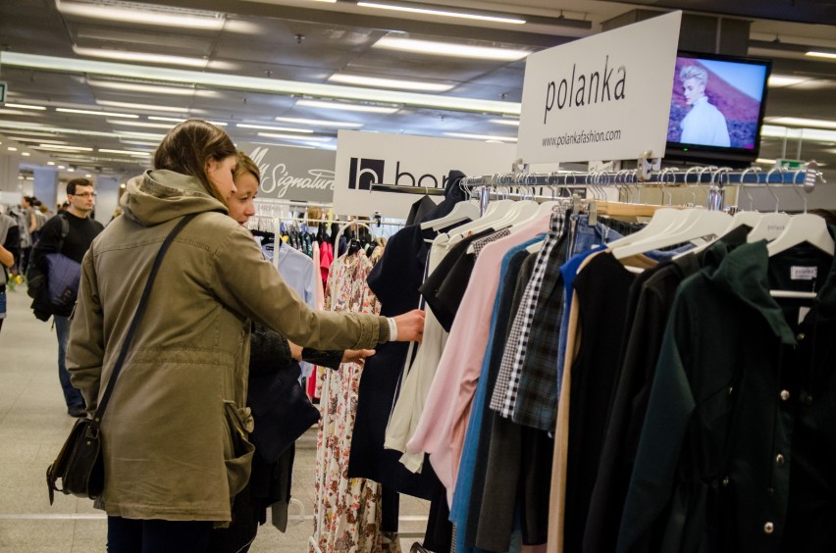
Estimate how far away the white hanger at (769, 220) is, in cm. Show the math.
Edge pixels: (768, 183), (749, 242)
Real size ≈ 13.0 cm
Apparent size = sqrt((768 - 749)^2 + (242 - 183)^2) = 62 px
Focal length ≈ 900 px
Depth = focal length * real size / apparent size = 900 * 13.0 / 62 = 188.7 cm
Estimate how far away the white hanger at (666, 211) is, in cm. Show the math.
Edge pixels: (695, 171), (616, 256)
Real size ≈ 26.6 cm
Apparent size = sqrt((695 - 616)^2 + (256 - 171)^2) = 116 px
Depth = focal length * real size / apparent size = 900 * 26.6 / 116 = 206.4 cm
